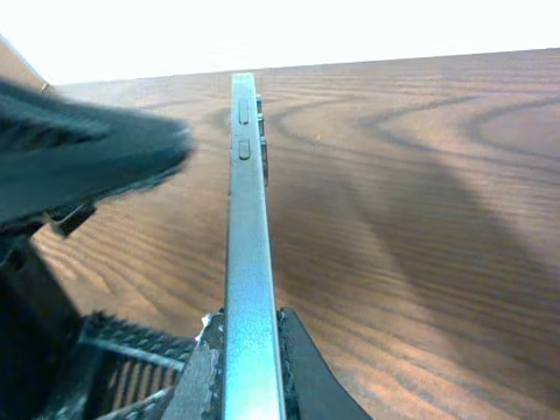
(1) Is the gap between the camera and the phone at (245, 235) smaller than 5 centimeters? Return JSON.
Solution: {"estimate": false}
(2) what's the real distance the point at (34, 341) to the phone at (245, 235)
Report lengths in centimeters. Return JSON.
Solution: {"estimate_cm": 9.8}
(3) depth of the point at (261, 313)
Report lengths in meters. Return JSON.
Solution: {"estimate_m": 0.077}
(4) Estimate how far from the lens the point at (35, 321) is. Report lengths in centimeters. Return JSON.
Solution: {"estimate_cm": 12.6}
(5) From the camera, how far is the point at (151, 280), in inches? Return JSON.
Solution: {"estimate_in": 14.6}
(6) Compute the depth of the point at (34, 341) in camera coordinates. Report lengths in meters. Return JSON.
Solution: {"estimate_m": 0.129}
